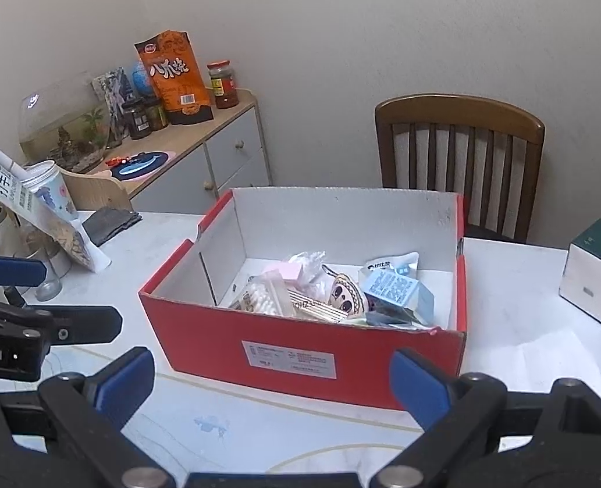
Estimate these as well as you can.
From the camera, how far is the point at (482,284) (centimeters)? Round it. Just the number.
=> 48
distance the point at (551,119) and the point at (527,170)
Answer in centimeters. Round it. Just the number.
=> 18
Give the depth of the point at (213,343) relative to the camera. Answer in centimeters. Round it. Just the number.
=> 38
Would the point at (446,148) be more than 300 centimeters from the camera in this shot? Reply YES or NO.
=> NO
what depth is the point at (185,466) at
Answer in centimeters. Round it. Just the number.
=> 34
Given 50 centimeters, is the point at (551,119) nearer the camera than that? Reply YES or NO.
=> NO
